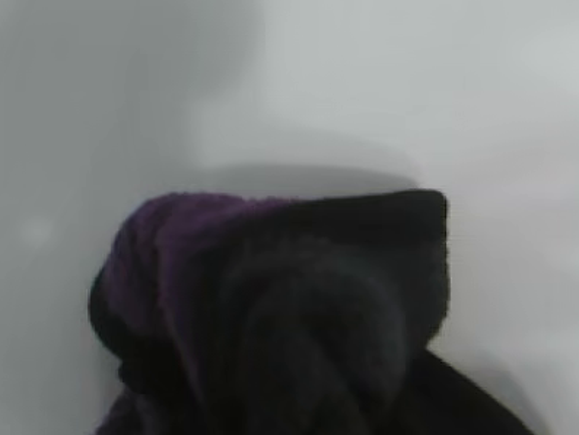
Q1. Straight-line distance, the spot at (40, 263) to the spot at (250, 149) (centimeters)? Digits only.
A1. 4.9

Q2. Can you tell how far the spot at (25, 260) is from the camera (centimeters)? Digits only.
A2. 15.2

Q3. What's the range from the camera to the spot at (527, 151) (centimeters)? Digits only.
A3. 14.4

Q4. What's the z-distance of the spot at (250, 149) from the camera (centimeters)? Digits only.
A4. 14.8

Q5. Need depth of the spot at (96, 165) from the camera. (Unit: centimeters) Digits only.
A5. 15.1

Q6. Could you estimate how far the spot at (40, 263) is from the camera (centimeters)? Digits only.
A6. 15.2

